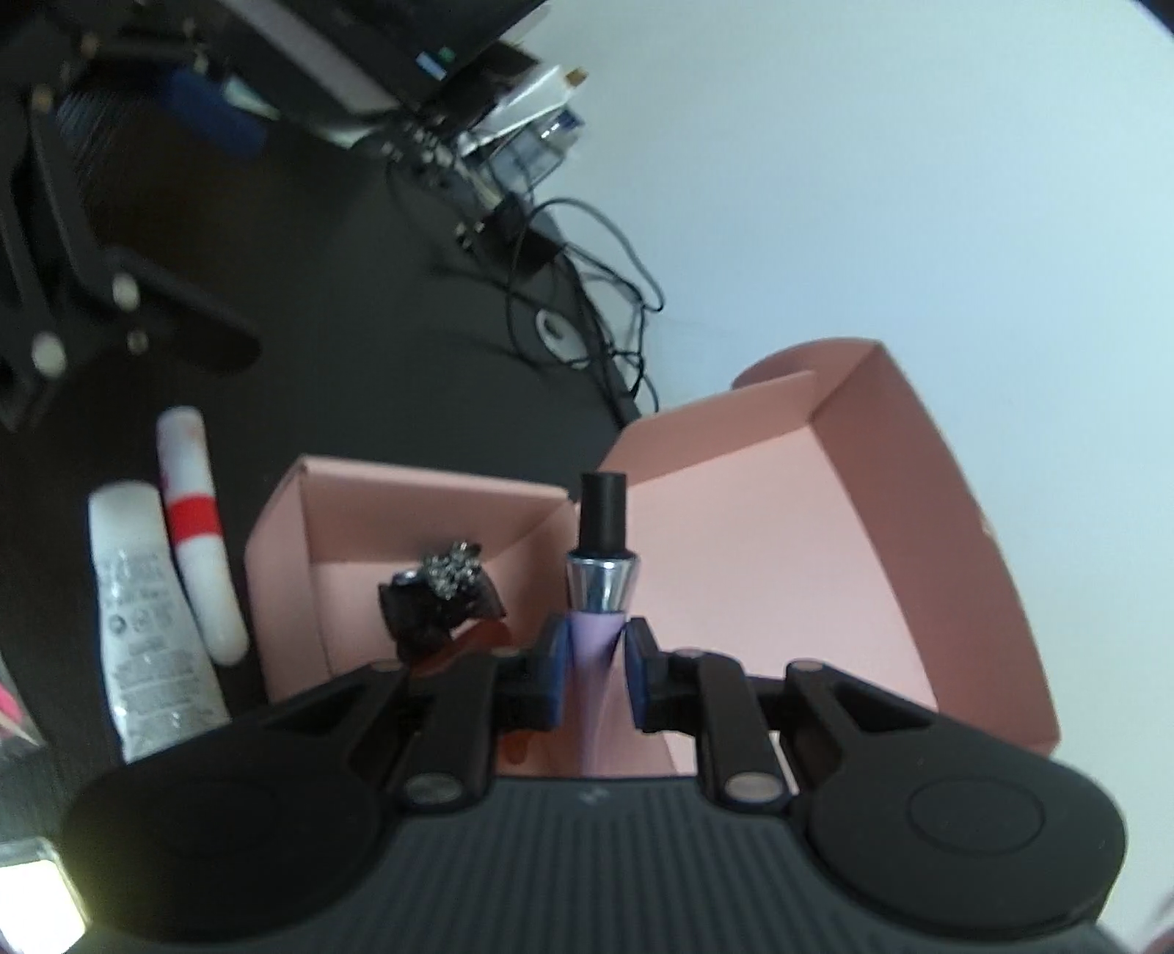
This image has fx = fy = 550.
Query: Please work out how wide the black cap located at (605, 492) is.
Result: 13 millimeters
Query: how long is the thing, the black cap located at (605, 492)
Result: 23 millimeters
